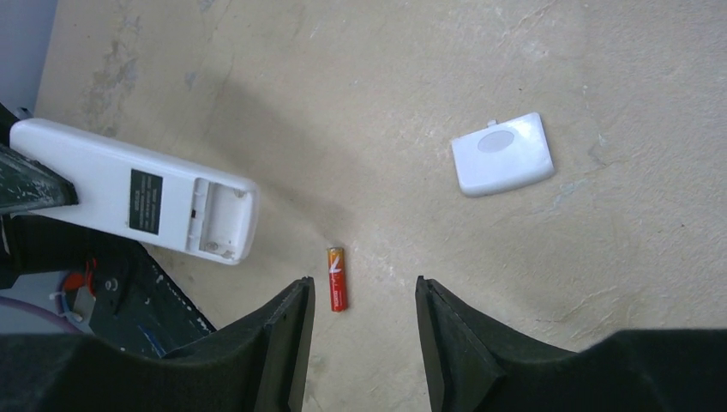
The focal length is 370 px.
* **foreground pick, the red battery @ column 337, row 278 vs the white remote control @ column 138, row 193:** The white remote control
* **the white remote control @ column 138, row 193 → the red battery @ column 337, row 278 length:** 5.0 inches
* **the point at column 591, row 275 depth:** 7.2 inches
